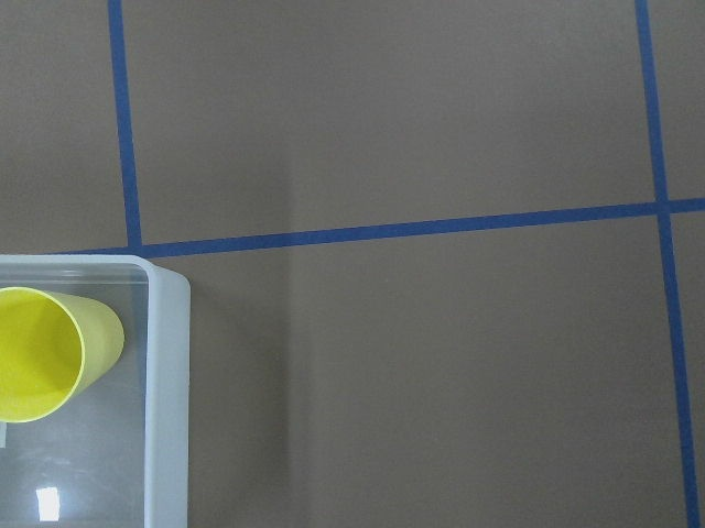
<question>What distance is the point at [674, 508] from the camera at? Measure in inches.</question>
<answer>14.9</answer>
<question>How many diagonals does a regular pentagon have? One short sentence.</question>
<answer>A regular pentagon has five diagonals.</answer>
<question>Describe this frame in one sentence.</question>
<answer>A yellow cup lies on its side in a pale plastic bin at the lower left, on a grey-brown surface marked with blue lines.</answer>
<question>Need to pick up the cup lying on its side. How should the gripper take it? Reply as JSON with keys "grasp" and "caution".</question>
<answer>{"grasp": "pinch the wall at the open rim, one finger inside and one outside", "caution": "use light force so the wall doesn't deform, and keep clear of the bin's edge"}</answer>
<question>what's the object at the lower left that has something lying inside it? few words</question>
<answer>a pale plastic bin or tray</answer>
